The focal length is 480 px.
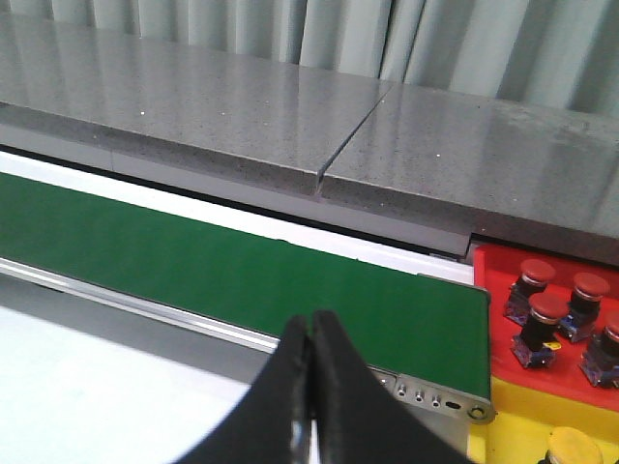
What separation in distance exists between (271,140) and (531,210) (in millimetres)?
395

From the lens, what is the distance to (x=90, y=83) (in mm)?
926

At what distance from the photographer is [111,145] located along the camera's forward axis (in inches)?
30.56

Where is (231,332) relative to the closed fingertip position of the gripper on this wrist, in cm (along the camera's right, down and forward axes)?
(-7.2, 7.1, 32.5)

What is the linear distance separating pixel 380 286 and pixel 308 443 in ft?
1.449

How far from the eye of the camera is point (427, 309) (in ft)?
1.574

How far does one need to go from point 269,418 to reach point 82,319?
522mm

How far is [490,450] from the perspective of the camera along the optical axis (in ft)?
1.402

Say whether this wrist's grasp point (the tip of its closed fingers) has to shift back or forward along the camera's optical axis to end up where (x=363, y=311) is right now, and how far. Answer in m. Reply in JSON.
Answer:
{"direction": "forward", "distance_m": 0.353}

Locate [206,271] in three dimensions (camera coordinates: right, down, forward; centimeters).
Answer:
(-10.5, 5.3, 50.2)

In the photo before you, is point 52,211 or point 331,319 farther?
point 52,211

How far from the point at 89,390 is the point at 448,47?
1103 mm

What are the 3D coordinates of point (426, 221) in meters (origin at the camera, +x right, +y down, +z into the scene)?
(0.166, 0.001, 0.663)

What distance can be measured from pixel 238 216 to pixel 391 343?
375mm

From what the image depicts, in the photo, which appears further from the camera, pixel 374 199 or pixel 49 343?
pixel 374 199

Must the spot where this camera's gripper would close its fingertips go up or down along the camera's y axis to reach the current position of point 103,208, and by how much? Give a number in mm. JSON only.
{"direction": "up", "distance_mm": 47}

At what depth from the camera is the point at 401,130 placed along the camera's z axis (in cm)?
87.1

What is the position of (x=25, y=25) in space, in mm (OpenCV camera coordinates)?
(-753, -524, 1287)

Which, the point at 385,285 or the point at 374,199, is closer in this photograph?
the point at 385,285

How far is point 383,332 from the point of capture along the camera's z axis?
0.448 m

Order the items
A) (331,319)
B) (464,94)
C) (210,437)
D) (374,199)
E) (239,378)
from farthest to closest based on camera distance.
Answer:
(464,94)
(374,199)
(239,378)
(331,319)
(210,437)

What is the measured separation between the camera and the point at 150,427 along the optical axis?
423 millimetres

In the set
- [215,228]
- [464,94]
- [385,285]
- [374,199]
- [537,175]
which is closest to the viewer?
[385,285]

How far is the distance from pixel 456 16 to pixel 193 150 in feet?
2.580

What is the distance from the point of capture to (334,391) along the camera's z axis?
80 mm

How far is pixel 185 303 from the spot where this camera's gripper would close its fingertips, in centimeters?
36.3

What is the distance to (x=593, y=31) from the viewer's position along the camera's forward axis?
1.062m
